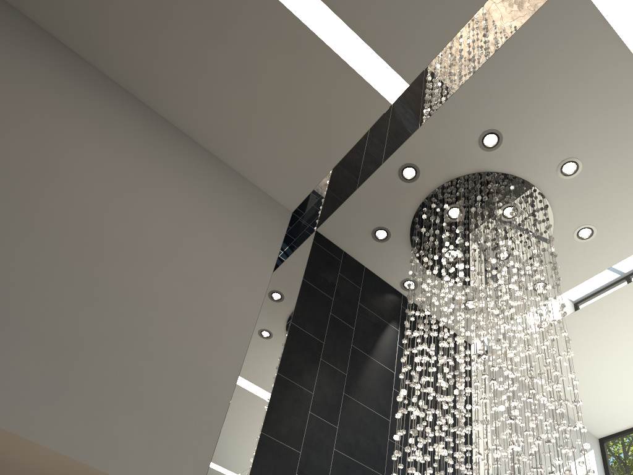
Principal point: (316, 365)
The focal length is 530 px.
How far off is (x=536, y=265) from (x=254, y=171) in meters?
2.65

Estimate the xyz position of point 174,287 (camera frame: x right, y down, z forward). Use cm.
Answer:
(-106, -59, 399)

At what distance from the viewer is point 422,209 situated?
4.98 meters

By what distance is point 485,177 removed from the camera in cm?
463

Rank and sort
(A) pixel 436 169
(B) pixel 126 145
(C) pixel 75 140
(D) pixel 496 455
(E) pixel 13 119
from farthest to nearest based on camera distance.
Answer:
(A) pixel 436 169 → (B) pixel 126 145 → (C) pixel 75 140 → (E) pixel 13 119 → (D) pixel 496 455

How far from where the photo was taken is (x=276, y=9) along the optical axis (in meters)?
3.90

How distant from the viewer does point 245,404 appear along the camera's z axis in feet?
12.9

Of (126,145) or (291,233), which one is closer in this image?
(126,145)

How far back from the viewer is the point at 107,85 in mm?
4457

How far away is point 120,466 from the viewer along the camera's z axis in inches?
125

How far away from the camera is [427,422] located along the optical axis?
16.9 ft

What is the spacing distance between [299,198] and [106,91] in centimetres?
185

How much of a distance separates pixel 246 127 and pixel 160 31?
94 cm

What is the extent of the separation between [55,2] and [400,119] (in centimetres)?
283

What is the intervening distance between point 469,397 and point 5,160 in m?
4.68

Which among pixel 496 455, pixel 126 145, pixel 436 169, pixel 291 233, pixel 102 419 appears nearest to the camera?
pixel 496 455

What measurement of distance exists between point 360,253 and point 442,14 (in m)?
2.25

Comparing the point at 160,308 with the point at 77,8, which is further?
the point at 77,8

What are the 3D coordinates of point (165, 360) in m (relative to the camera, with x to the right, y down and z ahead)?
(-1.04, -0.04, 3.67)

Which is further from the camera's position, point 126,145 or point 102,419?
point 126,145

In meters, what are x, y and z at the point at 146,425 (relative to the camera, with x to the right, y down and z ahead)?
(-1.08, 0.38, 3.39)

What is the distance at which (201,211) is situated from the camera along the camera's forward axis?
14.8 ft

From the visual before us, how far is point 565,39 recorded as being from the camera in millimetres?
3743
